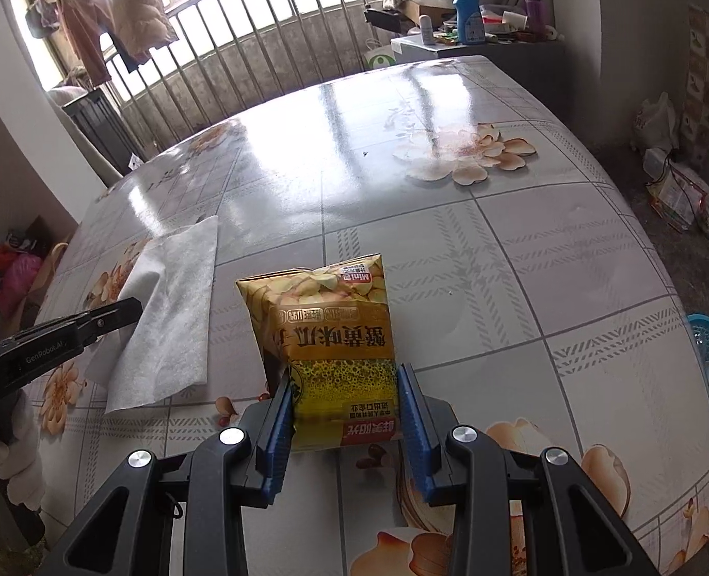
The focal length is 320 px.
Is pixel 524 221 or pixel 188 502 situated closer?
pixel 188 502

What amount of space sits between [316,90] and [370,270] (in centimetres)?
37.4

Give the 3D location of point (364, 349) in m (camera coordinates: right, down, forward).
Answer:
(0.004, 0.023, 0.117)

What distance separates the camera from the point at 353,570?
0.276ft

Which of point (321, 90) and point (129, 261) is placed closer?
point (129, 261)

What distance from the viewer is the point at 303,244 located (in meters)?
0.198

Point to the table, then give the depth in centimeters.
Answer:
[452, 227], 17.6 centimeters

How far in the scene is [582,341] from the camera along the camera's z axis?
0.116 meters

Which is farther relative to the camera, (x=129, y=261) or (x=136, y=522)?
(x=129, y=261)

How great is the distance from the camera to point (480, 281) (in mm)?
150

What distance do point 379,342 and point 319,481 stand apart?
0.063 meters

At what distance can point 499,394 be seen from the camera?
115 mm

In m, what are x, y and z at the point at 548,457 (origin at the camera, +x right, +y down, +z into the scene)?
(0.050, 0.043, 0.062)

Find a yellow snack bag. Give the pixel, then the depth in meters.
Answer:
[327, 330], 0.116 meters

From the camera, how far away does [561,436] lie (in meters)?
0.096

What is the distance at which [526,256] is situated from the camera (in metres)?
0.151

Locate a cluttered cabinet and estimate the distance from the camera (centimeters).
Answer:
(514, 63), 74.7 centimeters

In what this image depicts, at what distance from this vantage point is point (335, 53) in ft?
5.822

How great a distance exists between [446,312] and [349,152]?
0.176 meters

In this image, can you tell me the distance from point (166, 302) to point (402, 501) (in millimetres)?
199
